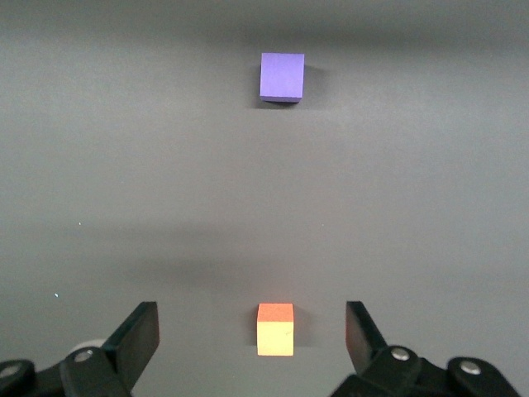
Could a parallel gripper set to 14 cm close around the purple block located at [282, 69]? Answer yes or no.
Yes.
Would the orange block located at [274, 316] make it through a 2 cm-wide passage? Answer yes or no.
No.
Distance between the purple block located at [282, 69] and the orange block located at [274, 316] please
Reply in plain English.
They're about 39.0 cm apart.
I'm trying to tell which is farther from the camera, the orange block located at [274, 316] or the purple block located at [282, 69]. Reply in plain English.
The orange block is more distant.
